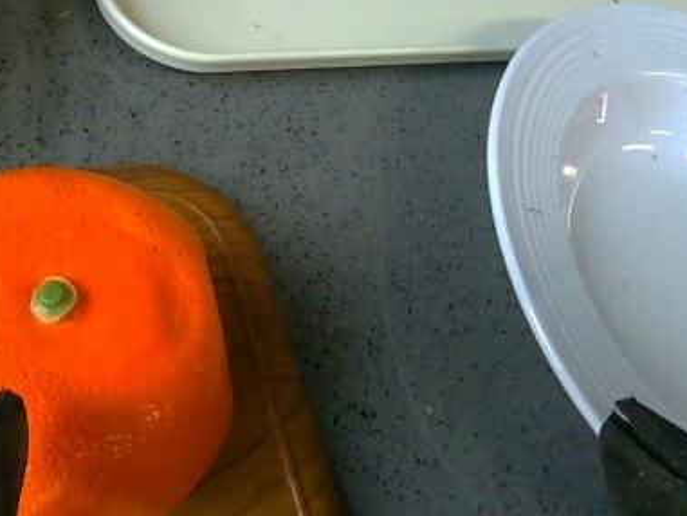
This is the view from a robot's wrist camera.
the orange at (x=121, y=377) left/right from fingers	Left: 3.0 cm.
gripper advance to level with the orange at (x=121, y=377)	2.1 cm.
